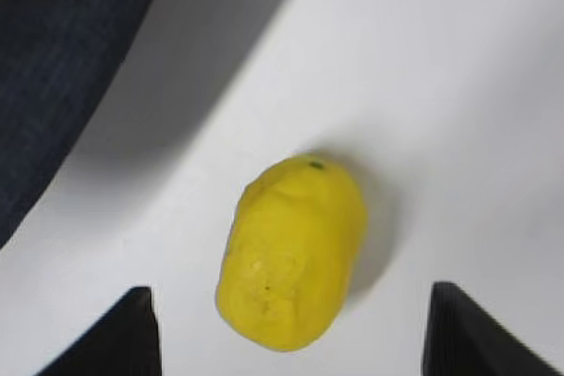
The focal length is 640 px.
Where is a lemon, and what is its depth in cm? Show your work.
Position in the image: (290, 250)
Endpoints: (263, 346), (320, 156)
Apparent size = √((320 − 263)² + (346 − 156)²) = 198 px
True size ≈ 5.9 cm
Distance = focal length × true size / apparent size = 640 × 5.9 / 198 = 19.1 cm
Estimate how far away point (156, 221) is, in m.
0.25
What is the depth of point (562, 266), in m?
0.21
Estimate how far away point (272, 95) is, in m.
0.23
